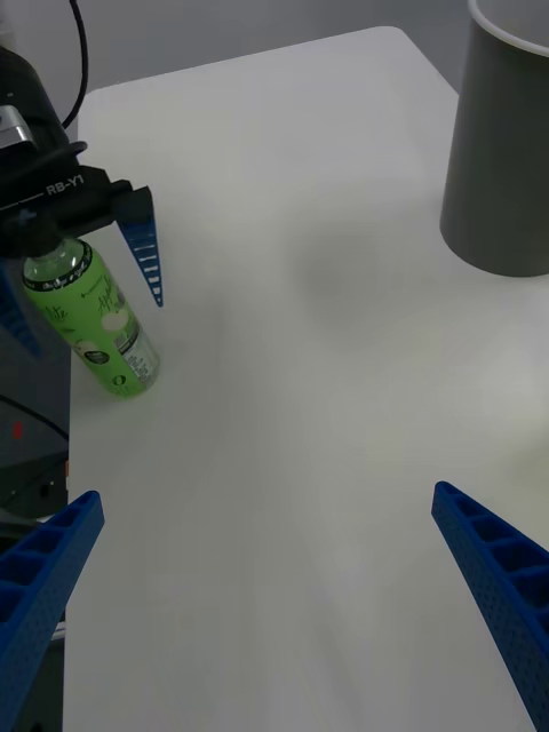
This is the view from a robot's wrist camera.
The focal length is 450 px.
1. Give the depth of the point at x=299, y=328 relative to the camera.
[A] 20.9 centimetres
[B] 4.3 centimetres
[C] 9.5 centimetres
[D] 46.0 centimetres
[D]
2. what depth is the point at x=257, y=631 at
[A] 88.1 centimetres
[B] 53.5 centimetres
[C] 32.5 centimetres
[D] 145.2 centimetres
[C]
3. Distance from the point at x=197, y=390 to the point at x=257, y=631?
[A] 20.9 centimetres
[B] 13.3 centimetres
[A]
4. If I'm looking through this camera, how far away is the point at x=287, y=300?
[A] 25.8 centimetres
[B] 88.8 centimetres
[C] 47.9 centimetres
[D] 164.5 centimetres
[C]
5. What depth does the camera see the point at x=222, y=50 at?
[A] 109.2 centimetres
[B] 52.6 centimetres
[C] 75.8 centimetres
[A]
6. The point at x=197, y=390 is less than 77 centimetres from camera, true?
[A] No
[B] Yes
[B]
